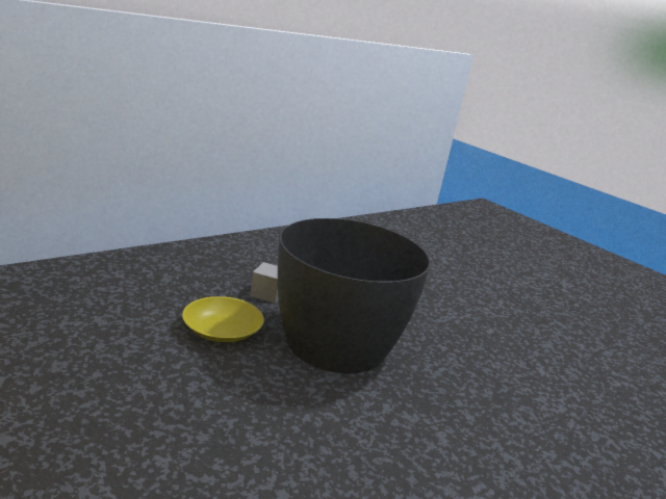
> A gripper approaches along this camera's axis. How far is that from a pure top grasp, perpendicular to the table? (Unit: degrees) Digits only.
67
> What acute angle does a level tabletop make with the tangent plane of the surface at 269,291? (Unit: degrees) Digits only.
90
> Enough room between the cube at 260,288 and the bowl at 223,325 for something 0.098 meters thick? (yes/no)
no
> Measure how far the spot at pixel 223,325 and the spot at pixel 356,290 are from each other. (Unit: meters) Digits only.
0.213
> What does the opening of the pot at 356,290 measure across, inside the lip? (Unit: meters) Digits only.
0.182
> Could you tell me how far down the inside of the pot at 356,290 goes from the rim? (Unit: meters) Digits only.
0.134
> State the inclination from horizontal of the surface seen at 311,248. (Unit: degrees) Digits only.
83
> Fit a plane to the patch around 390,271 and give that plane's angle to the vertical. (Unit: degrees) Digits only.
8
